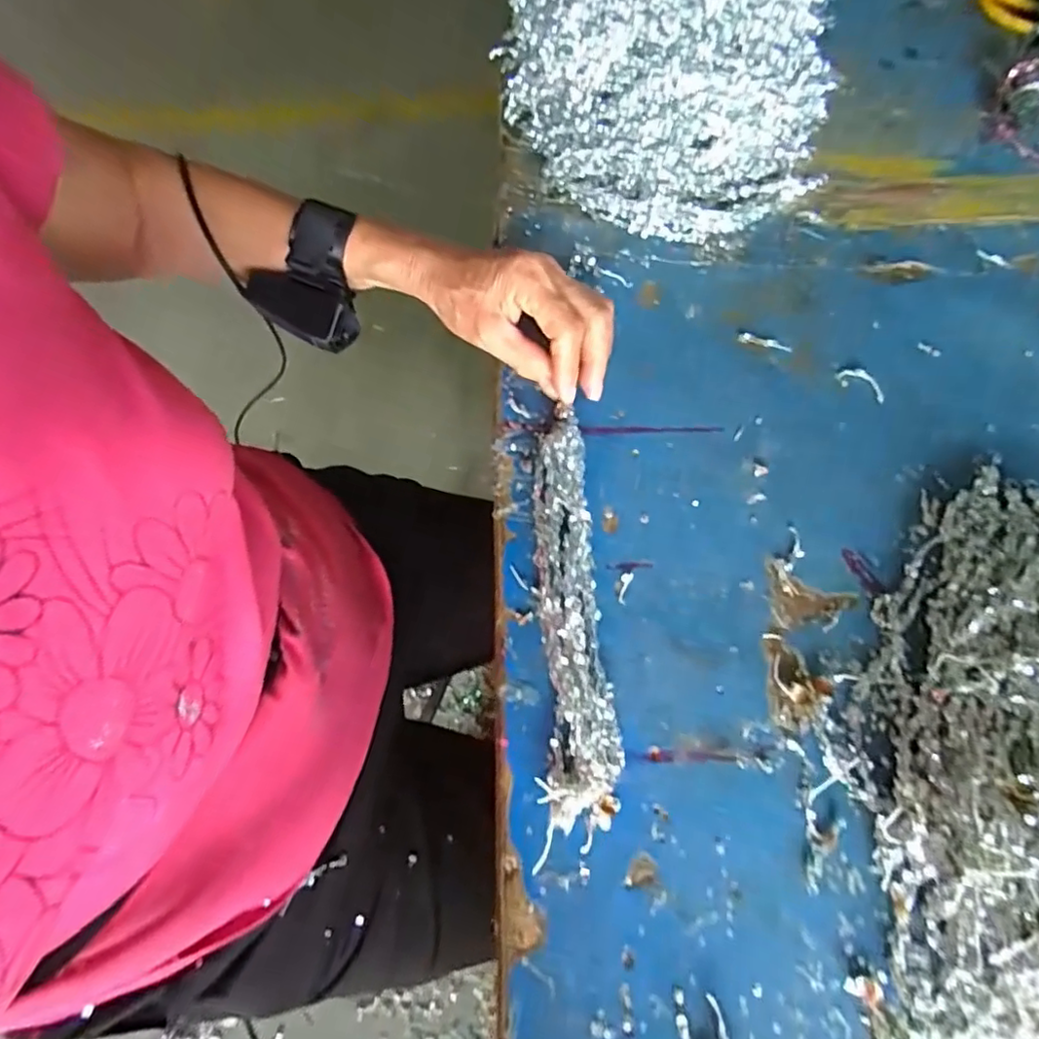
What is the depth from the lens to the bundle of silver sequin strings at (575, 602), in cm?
31.2
